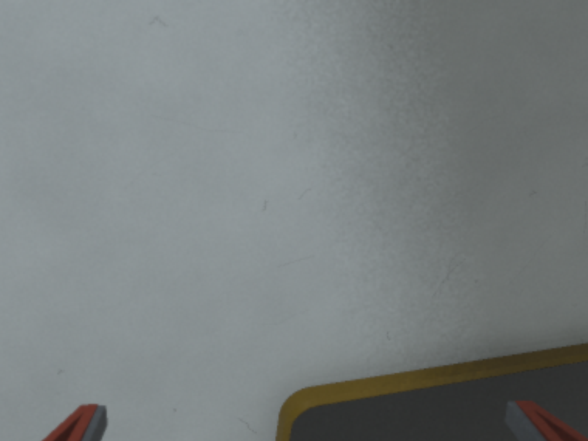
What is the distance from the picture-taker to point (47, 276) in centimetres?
14.0

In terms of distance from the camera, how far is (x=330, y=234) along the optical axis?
0.163 meters

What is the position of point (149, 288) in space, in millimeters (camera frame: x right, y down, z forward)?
(-38, 18, 152)

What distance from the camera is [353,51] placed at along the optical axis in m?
0.140

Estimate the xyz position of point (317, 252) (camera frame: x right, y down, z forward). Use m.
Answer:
(0.007, 0.009, 0.165)

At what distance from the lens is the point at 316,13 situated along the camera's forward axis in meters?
0.132

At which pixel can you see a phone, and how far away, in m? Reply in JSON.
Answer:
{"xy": [432, 432], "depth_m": 0.211}

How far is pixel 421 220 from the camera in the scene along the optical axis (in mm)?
172

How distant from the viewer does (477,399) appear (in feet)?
0.690

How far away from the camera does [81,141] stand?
12.7 cm

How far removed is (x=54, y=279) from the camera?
0.141m

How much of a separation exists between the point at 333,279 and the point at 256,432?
62mm
